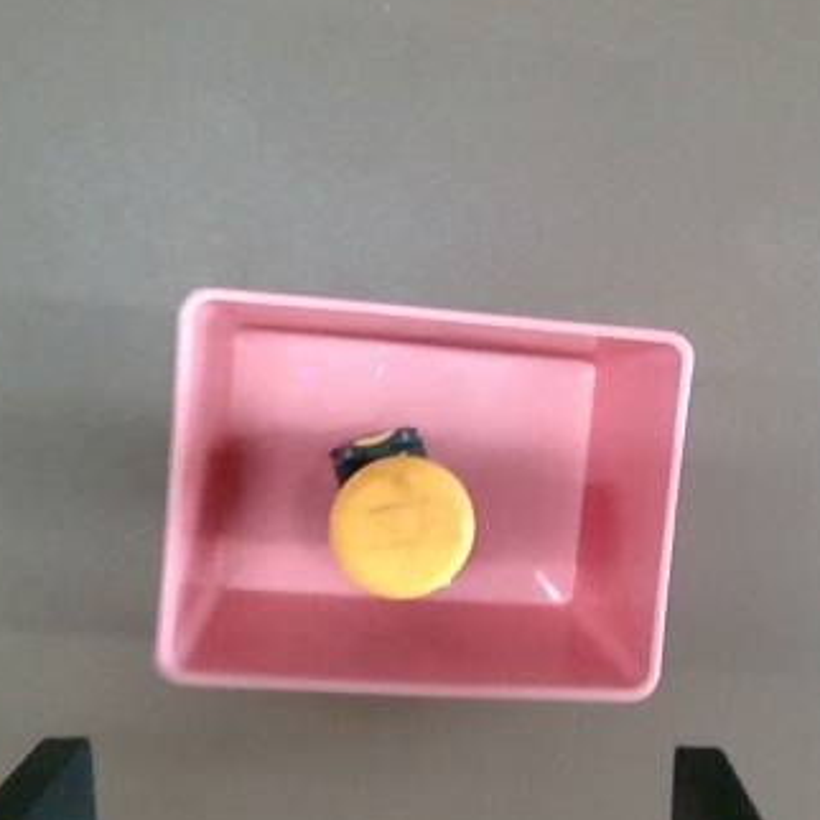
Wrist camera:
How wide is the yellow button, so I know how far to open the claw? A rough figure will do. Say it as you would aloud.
Thirty-nine millimetres
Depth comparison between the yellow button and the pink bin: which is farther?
The pink bin
